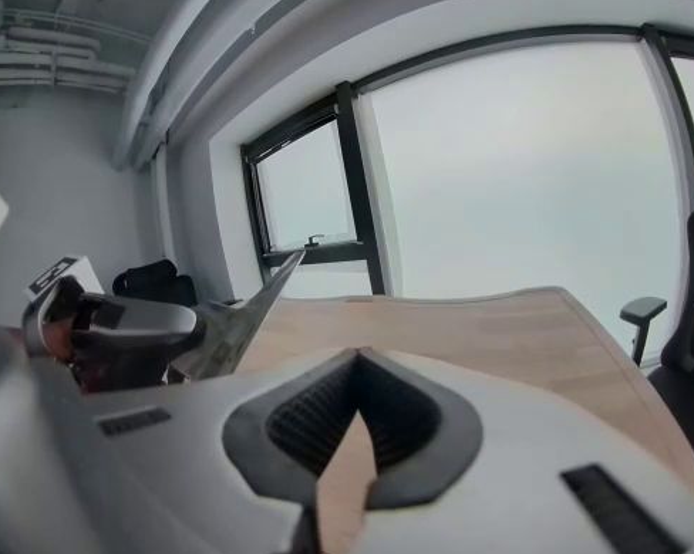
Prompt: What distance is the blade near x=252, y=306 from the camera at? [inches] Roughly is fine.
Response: About 6 in from the camera.

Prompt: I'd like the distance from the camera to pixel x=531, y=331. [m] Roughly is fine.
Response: Roughly 0.38 m from the viewpoint.

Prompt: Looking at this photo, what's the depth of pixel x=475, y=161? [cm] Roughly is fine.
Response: The depth is 75 cm.

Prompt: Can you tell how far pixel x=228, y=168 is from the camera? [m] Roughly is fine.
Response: 1.27 m or so.

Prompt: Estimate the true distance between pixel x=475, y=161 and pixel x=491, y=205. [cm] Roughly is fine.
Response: 21 cm or so.

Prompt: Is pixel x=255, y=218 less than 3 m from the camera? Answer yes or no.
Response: yes

